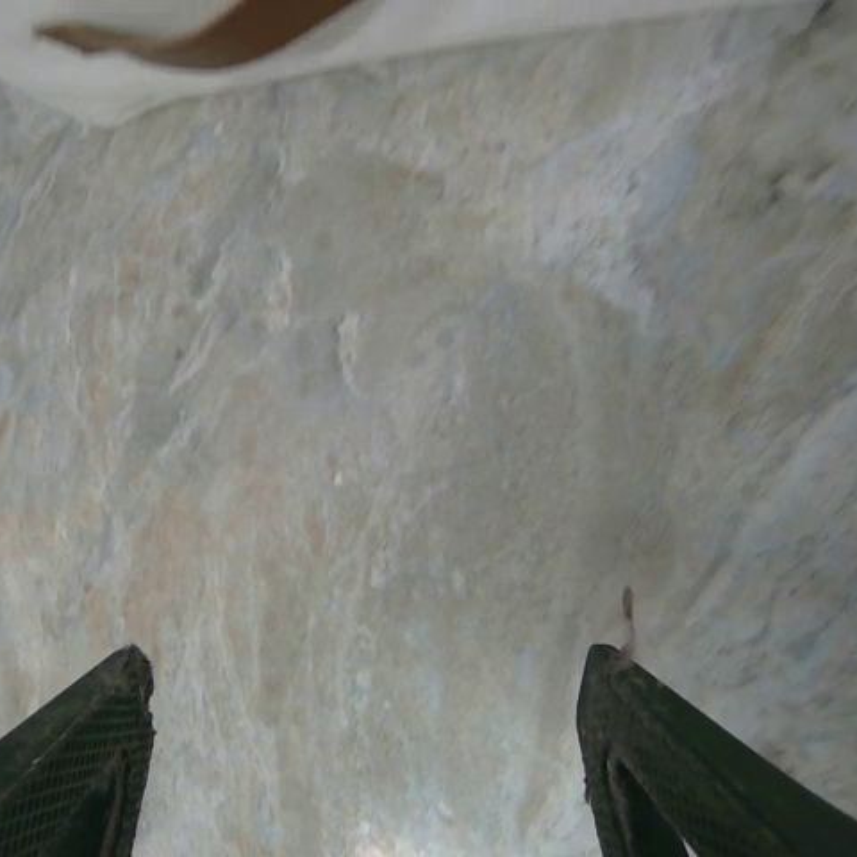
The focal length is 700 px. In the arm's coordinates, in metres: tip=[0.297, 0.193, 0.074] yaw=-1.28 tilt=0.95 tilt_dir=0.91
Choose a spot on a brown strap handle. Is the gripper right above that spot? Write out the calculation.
Brown strap handle: at (202, 36)
Spot straight below the gripper: (565, 663)
Gap right in the picture ≈ -0.071 m
Gap up in the picture ≈ 0.165 m
Picture right, in the arm's axes = (cos(yaw), sin(yaw)) = (cos(-1.28), sin(-1.28)) = (0.287, -0.958)
Picture up, in the arm's axes = (-sin(yaw), cos(yaw)) = (0.958, 0.287)
Move = gap right × picture right + gap up × picture up = -0.071 × (0.287, -0.958) + 0.165 × (0.958, 0.287) = (0.138, 0.115) m
Target = tip + move = (0.297, 0.193) + (0.138, 0.115) = (0.435, 0.308) m
Length of the move = √(0.138² + 0.115²) = 0.180 m
Lined up (within 0.02 m)? 0.180 ≥ 0.02, so no
